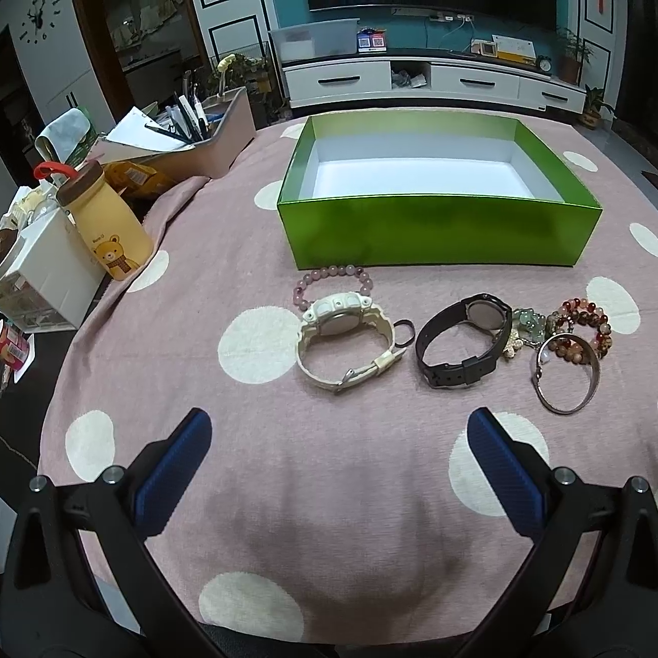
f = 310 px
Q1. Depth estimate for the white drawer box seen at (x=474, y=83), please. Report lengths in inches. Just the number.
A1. 52.3

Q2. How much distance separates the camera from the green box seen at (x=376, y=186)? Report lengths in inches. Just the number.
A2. 13.2

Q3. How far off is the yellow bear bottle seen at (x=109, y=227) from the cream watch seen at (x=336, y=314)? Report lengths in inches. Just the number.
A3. 10.8

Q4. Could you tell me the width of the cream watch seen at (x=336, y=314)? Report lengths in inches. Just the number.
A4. 2.5

